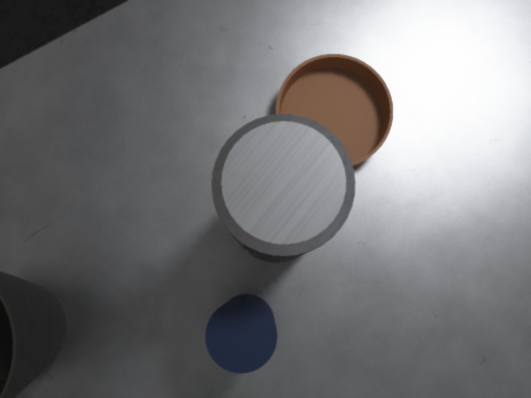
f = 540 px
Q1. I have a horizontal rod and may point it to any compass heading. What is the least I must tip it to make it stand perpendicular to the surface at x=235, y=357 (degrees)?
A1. Roughly 90°.

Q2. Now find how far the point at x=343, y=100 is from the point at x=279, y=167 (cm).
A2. Roughly 15 centimeters.

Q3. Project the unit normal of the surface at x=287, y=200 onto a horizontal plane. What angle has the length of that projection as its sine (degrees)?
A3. Roughly 0°.

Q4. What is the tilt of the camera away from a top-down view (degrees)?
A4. Roughly 8°.

